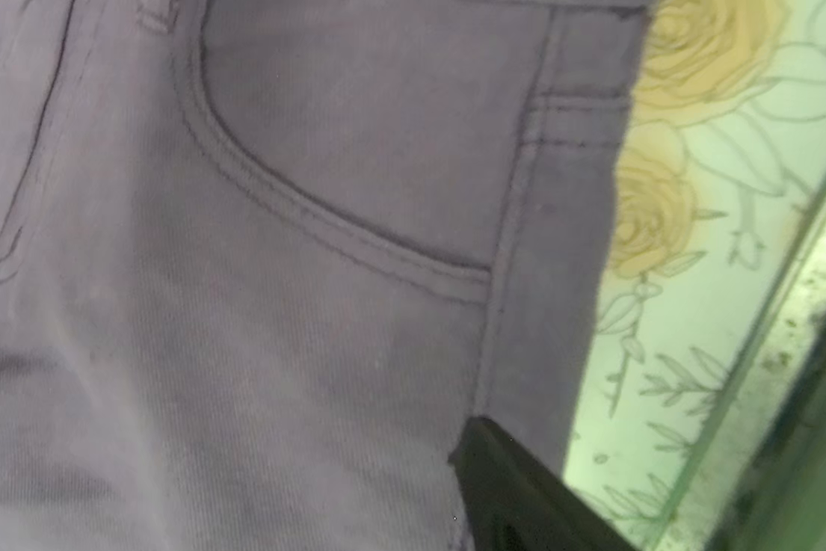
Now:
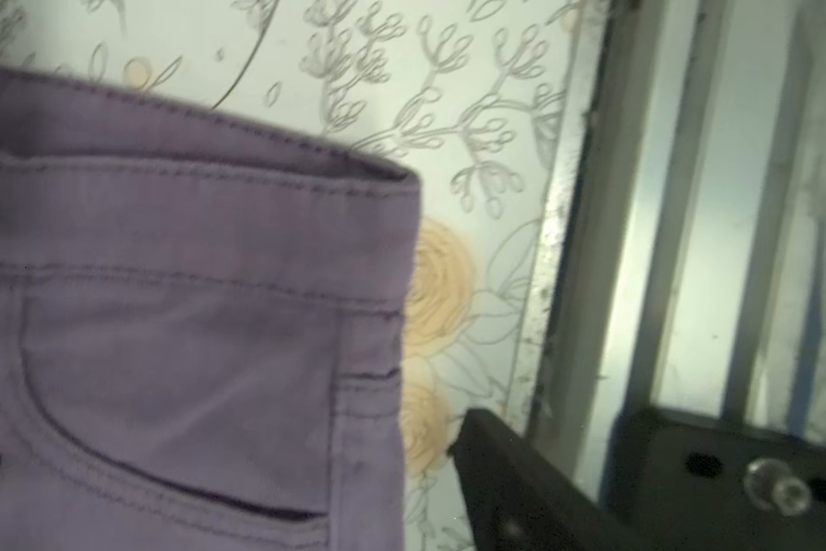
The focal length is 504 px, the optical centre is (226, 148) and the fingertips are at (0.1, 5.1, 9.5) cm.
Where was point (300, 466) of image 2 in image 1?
[469, 202]
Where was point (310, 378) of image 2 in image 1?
[500, 98]
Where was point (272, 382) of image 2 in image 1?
[452, 99]
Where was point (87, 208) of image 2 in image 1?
out of view
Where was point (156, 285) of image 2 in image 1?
out of view
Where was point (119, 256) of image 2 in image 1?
out of view
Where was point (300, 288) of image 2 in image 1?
out of view
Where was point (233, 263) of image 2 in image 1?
out of view
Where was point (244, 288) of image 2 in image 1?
out of view
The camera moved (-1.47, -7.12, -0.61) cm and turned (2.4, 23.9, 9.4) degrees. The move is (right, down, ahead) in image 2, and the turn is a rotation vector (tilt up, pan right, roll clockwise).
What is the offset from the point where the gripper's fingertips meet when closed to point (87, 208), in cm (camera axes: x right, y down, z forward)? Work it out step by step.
Match in image 1: out of view, so can't triangulate
Depth ≈ 14.4 cm
Right of the camera = (x - centre x) · depth / focal length = (87 - 226) · 14.4 / 504 = -4.0 cm
Down from the camera = (y - centre y) · depth / focal length = (208 - 148) · 14.4 / 504 = 1.7 cm
Offset = (right, down, depth) - fingertips = (-4.0, 1.7, 14.4) - (0.1, 5.1, 9.5) = (-4.1, -3.4, 4.9) cm
Between the fingers? no
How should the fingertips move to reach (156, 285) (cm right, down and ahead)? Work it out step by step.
Match in image 1: out of view, so can't triangulate
Depth ≈ 14.6 cm
Right of the camera ≈ -2.0 cm
Down from the camera ≈ 3.7 cm
Offset = (right, down, depth) - fingertips = (-2.0, 3.7, 14.6) - (0.1, 5.1, 9.5) = (-2.1, -1.4, 5.1) cm
Between the fingers? no
